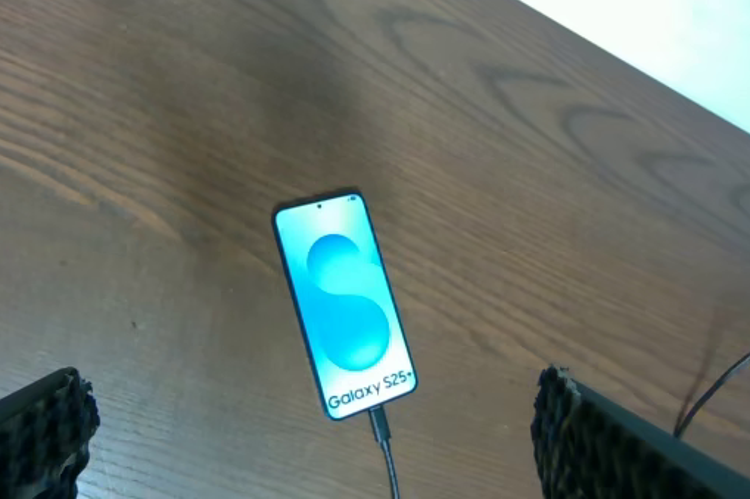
Measured at the fingertips, my distance to the phone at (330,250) is 10 inches.
